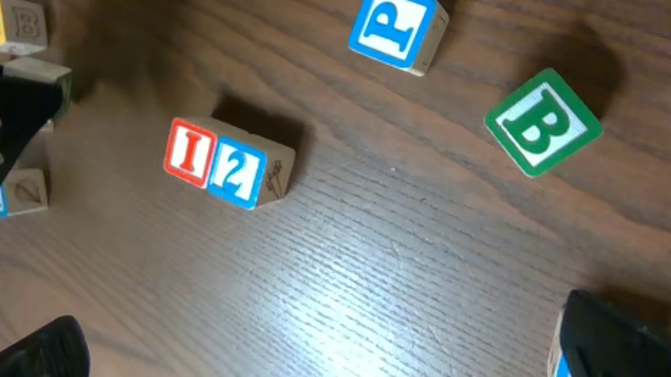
> Estimate the gripper-frame move that brings the fingertips to the dog cube @ (9, 19).
0.196 m to the left, 0.038 m up, 0.239 m forward
> Question for the scene: gripper goes 0.07 m ahead in its facing direction — is the block @ (542, 124) still beyond it? (Y/N)
Y
> Need the vertical delta between the gripper's pointing axis and the block @ (542, 124) in gripper coordinates.
0.017 m up
> Which side would I find the block @ (542, 124) on relative to my fingers, left or right?
Right
